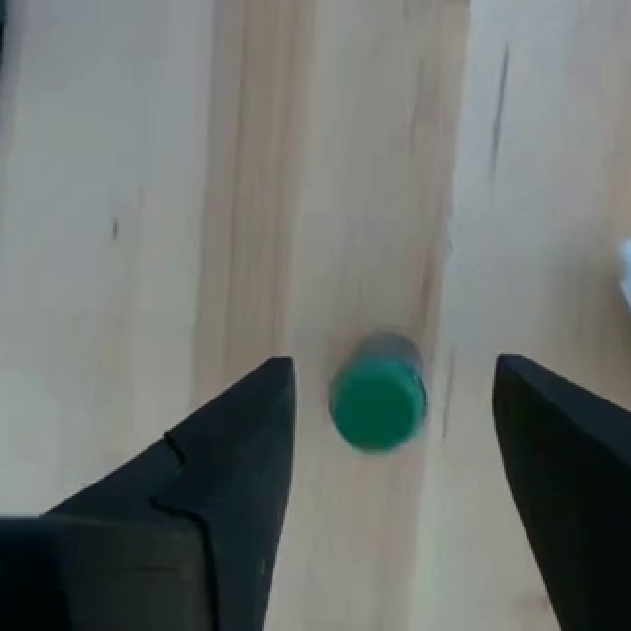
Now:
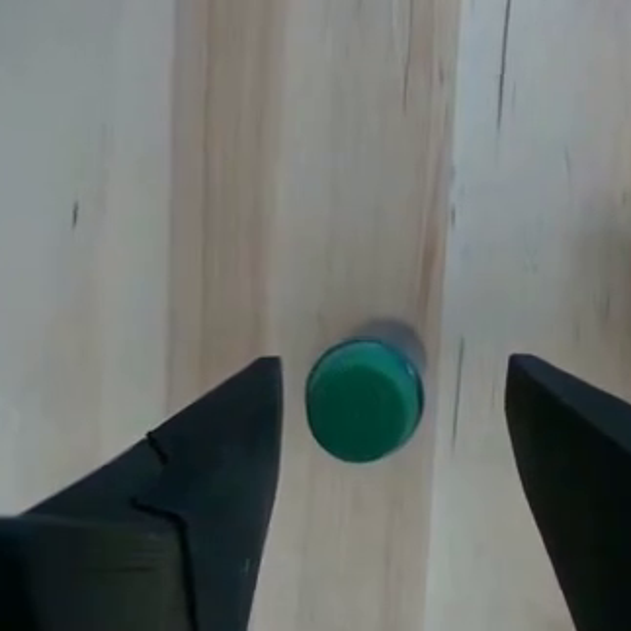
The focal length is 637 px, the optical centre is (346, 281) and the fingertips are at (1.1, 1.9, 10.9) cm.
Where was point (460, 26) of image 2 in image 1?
[462, 84]
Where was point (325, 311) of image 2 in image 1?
[336, 322]
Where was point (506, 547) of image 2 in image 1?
[490, 539]
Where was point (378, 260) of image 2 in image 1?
[384, 282]
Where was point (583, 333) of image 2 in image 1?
[558, 349]
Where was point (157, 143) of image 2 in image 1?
[191, 167]
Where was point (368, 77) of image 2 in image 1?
[381, 124]
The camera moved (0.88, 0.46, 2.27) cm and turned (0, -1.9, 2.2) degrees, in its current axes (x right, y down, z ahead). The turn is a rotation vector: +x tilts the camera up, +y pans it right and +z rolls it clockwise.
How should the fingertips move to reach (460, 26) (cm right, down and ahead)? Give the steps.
Match in image 1: (462, 84)
Lens distortion: small
Corrected for the turn = (462, 84) rotated by (0, 1.9, -2.2) degrees = (476, 78)
Disparity in y = 78 - 26 = 52 px
Pixels from centre = 78 - 281 = -203 px
Depth = (focal length * move down - pixels from centre * move ahead) / disparity = (637 * 0.46 - (-203) * 2.27) / 52 = (293.02 - (-460.81)) / 52 = 753.83 / 52 = 14.5 cm
Right of the camera = (x - centre x) * depth / focal length = (460 - 346) * 14.5 / 637 = 2.6 cm
Down from the camera = (y - centre y) * depth / focal length = (26 - 281) * 14.5 / 637 = -5.8 cm
From the fingertips = (right, down, depth) - fingertips = (2.6, -5.8, 14.5) - (1.1, 1.9, 10.9) = (1.5, -7.7, 3.6) cm
If I closed now, would that point be between the fingertips? no
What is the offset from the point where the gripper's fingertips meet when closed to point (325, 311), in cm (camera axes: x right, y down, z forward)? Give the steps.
Match in image 1: (336, 322)
Lens distortion: small
Corrected for the turn = (336, 322) rotated by (0, 1.9, -2.2) degrees = (359, 322)
Disparity in x = 359 - 325 = 34 px
Pixels from centre = 359 - 346 = 13 px
Depth = (focal length * move right - pixels from centre * move ahead) / disparity = (637 * 0.88 - 13 * 2.27) / 34 = (560.56 - 29.51) / 34 = 531.05 / 34 = 15.6 cm
Right of the camera = (x - centre x) * depth / focal length = (325 - 346) * 15.6 / 637 = -0.5 cm
Down from the camera = (y - centre y) * depth / focal length = (311 - 281) * 15.6 / 637 = 0.7 cm
From the fingertips = (right, down, depth) - fingertips = (-0.5, 0.7, 15.6) - (1.1, 1.9, 10.9) = (-1.6, -1.2, 4.7) cm
If I closed now, would that point be between the fingertips? no
